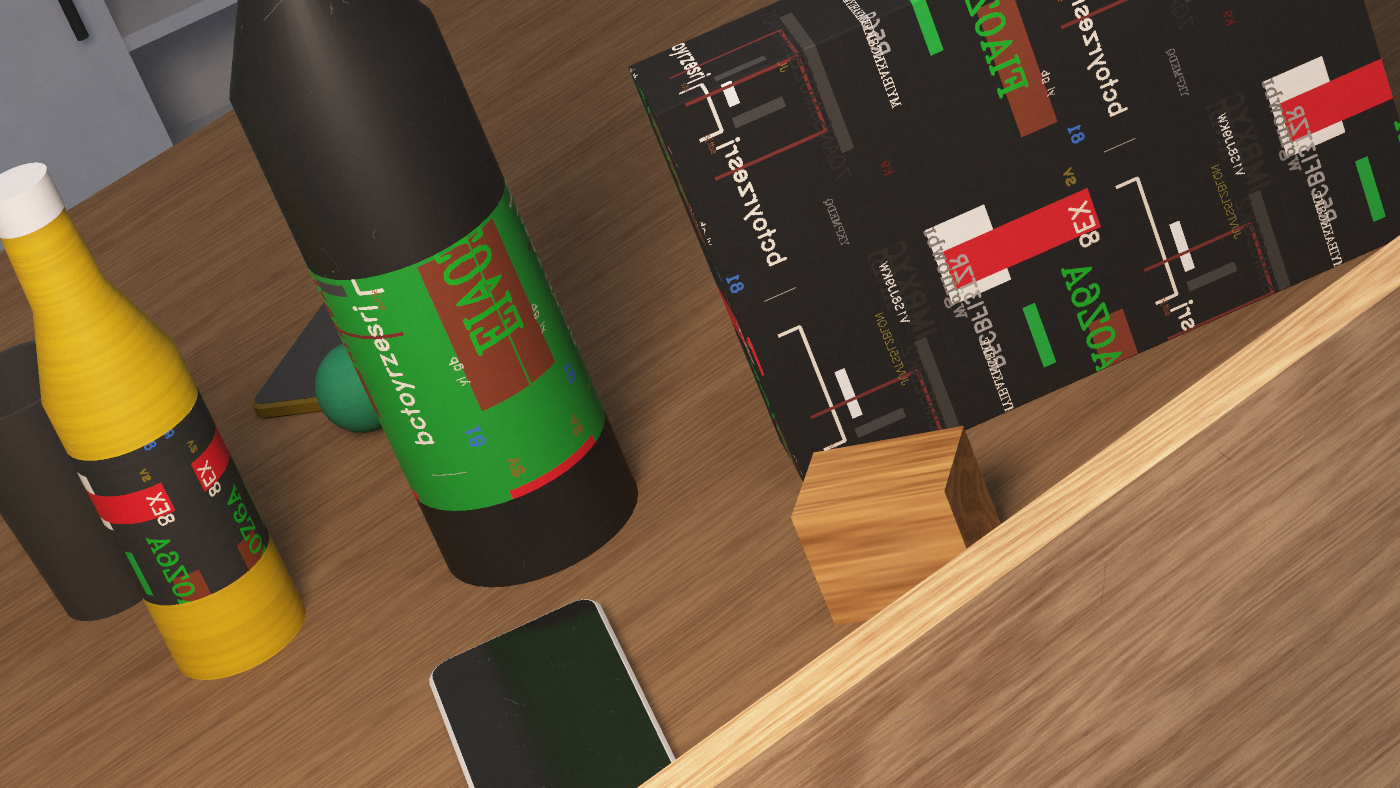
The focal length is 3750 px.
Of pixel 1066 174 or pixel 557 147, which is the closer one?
pixel 1066 174

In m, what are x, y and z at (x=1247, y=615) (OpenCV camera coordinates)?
(0.152, 0.062, 1.044)

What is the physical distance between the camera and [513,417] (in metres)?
1.53

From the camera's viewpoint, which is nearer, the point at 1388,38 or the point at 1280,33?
the point at 1280,33

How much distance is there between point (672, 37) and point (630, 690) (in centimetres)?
62.1

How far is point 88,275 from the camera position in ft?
4.98

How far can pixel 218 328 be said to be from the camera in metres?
1.89

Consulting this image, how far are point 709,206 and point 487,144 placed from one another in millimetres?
101

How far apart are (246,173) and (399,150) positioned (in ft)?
1.92

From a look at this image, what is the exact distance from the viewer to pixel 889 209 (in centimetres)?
149.4

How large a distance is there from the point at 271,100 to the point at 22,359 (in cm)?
26.3

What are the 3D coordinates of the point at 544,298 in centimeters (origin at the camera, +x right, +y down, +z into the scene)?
(-6.4, -3.9, 153.7)

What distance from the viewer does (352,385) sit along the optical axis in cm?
170.3

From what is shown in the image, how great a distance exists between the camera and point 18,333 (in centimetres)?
196.7

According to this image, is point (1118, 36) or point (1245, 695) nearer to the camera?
point (1245, 695)

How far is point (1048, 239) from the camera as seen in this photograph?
4.972ft

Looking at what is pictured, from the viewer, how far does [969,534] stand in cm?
142.7
